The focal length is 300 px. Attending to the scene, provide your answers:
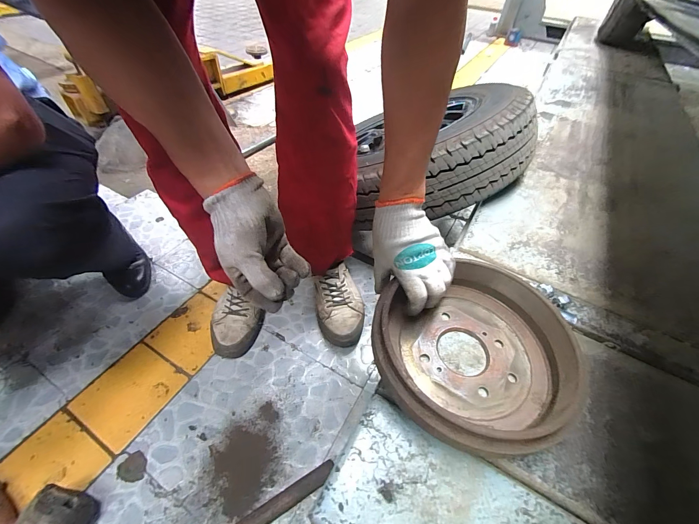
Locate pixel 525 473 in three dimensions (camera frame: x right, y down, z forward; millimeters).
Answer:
(195, 235, 336)

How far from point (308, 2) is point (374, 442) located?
52.5cm

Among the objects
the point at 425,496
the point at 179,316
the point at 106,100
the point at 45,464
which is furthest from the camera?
the point at 106,100

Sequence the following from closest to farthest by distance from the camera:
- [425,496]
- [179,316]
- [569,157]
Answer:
1. [425,496]
2. [179,316]
3. [569,157]

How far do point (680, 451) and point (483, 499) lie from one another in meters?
0.26

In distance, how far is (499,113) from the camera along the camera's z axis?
0.60 meters

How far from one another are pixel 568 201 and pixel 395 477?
68.6 centimetres

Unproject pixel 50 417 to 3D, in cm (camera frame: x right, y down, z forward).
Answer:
(-52.3, 27.2, 53.0)

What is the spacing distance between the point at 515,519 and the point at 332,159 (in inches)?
19.63

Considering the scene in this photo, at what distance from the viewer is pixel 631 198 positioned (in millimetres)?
711

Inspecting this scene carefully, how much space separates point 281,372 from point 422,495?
36.7cm

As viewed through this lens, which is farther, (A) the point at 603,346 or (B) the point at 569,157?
(B) the point at 569,157

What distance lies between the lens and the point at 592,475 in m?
0.34

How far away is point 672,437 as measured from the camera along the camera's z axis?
1.203ft

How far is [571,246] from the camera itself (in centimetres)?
58.7

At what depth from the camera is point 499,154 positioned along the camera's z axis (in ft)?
1.94

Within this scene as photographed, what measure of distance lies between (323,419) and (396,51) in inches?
22.75

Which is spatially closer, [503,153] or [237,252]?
[237,252]

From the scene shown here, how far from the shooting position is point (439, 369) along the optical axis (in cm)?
40.7

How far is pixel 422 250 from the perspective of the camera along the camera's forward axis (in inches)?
16.30

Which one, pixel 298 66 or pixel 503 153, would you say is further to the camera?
pixel 503 153

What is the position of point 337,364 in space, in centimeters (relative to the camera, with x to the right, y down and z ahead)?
(-2.6, 21.4, 63.1)

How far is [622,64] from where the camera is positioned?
152.7 cm
